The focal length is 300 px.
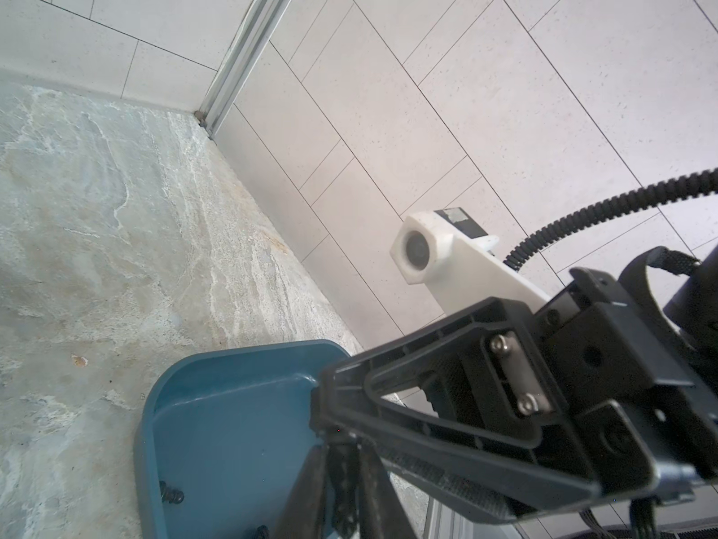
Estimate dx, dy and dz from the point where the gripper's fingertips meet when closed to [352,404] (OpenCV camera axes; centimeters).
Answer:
(0.4, -1.5, 0.5)

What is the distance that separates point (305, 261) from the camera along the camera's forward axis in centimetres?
61.4

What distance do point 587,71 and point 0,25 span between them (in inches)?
26.54

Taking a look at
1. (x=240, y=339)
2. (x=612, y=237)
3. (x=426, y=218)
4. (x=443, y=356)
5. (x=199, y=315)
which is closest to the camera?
(x=443, y=356)

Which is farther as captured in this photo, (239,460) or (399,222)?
(399,222)

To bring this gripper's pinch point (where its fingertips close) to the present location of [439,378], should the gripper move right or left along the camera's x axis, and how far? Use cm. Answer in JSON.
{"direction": "right", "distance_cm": 4.1}

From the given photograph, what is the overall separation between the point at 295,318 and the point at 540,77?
0.46 meters

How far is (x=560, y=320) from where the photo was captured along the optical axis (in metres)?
0.12

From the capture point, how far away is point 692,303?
5.29 inches

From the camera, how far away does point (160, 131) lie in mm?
457

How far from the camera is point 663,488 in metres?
0.08

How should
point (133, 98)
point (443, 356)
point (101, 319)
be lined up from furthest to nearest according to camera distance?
point (133, 98), point (101, 319), point (443, 356)

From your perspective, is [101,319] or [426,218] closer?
[426,218]

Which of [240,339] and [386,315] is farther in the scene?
[386,315]

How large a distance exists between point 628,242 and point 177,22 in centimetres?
70.0

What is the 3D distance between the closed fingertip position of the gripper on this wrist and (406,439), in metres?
0.02

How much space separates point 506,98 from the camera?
1.466 feet

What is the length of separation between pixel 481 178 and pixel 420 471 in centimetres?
45.7

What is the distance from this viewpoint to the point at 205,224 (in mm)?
416

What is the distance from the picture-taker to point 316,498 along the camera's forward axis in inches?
2.70

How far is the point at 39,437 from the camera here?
18.8 centimetres

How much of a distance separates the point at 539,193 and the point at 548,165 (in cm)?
3.6

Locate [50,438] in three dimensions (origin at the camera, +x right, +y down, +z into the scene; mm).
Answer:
(-217, 111, 192)

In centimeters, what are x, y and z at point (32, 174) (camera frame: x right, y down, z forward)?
(-32.2, -8.8, 28.3)

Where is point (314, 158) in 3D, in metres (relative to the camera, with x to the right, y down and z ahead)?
(-0.084, -0.189, 0.562)

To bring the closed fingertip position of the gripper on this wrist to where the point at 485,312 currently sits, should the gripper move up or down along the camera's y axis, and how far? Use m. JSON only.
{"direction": "up", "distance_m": 0.039}

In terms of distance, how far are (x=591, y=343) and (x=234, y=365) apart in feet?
0.89
